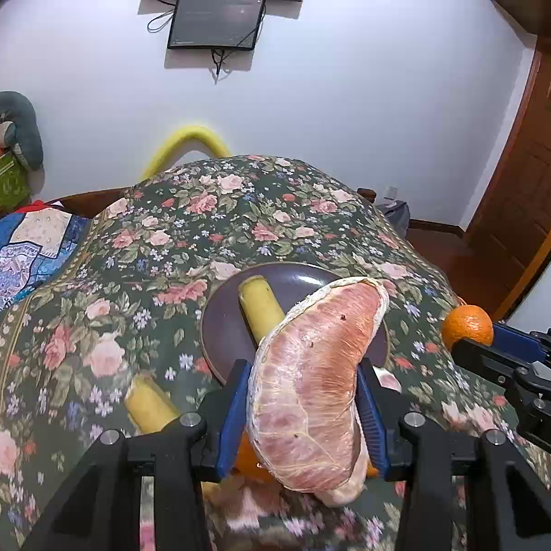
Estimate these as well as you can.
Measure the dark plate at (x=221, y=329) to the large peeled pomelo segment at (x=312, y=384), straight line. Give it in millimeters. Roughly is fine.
189

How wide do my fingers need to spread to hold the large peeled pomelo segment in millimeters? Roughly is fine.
41

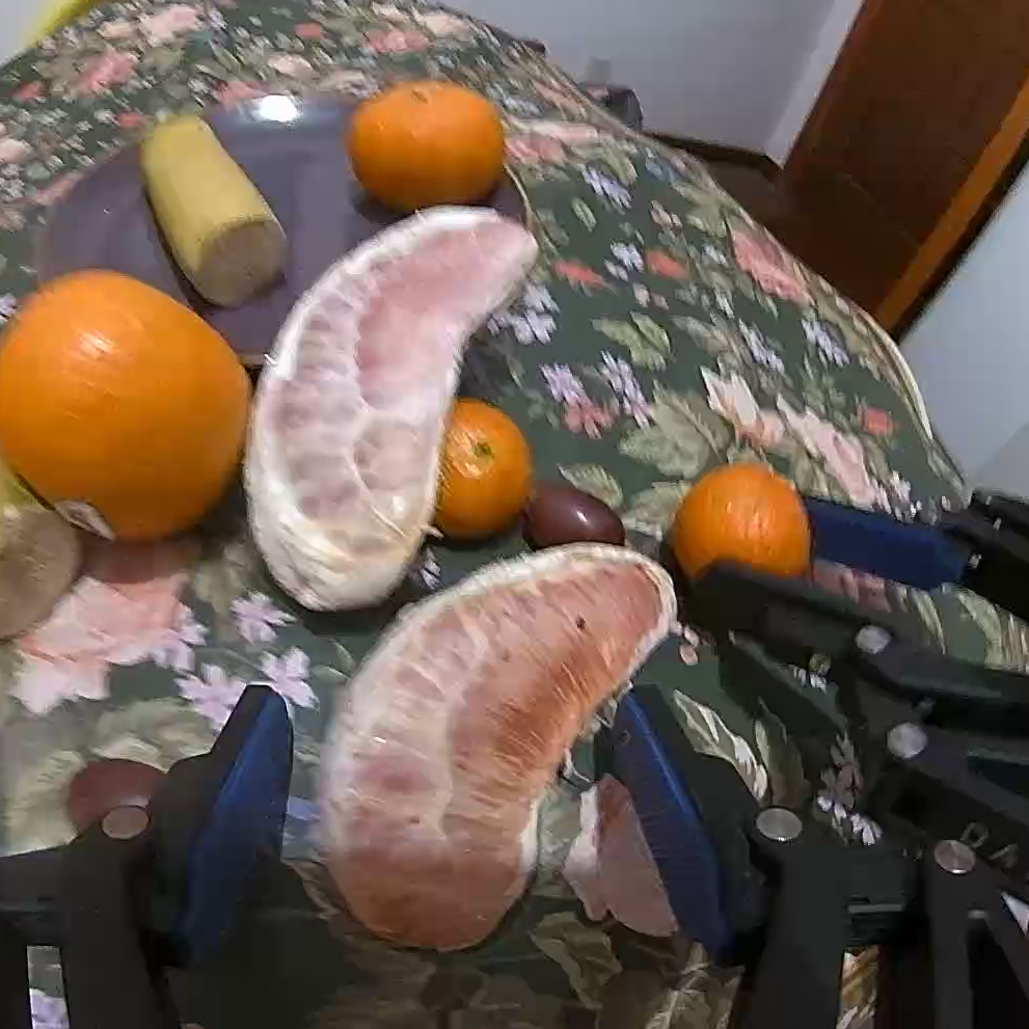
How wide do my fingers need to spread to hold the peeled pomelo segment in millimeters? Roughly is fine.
44

